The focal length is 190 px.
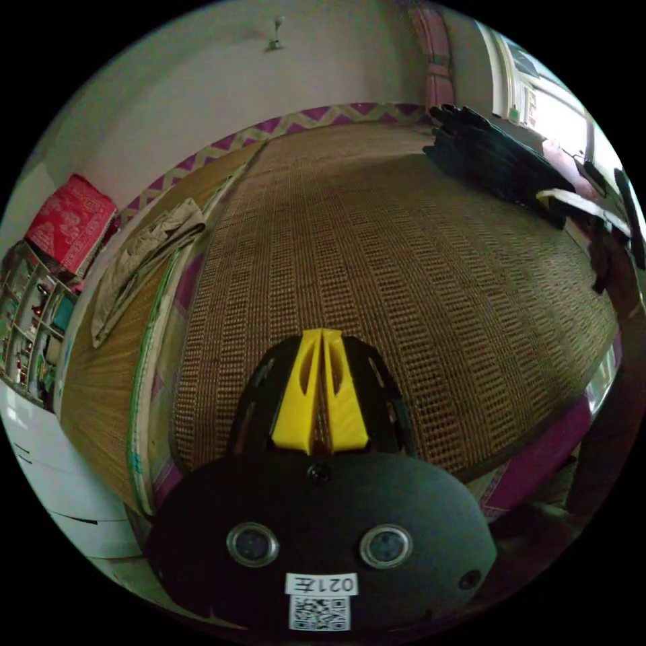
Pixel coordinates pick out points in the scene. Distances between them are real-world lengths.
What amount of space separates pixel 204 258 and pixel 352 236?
281 mm

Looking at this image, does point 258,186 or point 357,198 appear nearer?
point 357,198

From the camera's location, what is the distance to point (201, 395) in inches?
7.43

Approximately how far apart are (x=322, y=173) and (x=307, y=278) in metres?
0.396

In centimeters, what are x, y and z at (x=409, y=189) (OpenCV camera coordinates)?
(18.0, -29.9, 32.5)

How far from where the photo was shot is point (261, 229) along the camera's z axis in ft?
1.049

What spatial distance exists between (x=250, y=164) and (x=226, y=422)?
99.6 cm

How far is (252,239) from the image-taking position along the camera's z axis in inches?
12.16

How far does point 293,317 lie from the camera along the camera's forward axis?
0.714ft

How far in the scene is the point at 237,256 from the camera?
29.3cm

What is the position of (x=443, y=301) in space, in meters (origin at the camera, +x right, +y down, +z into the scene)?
(0.136, -0.031, 0.196)

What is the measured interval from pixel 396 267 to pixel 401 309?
6.4 cm

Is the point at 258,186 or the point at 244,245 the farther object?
the point at 258,186

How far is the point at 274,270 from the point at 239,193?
1.333ft

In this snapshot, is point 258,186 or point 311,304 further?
point 258,186

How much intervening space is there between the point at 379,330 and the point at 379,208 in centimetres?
24.5

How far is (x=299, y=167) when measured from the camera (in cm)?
47.6

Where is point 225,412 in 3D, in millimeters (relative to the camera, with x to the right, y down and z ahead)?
(-108, 91, 176)

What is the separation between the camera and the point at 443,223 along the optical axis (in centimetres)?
25.8

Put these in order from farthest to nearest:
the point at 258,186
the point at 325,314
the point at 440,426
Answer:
the point at 258,186
the point at 325,314
the point at 440,426

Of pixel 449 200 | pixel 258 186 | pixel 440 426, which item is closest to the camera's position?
pixel 440 426

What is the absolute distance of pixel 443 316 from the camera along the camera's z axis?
0.188 m

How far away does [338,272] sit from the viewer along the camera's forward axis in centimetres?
23.9
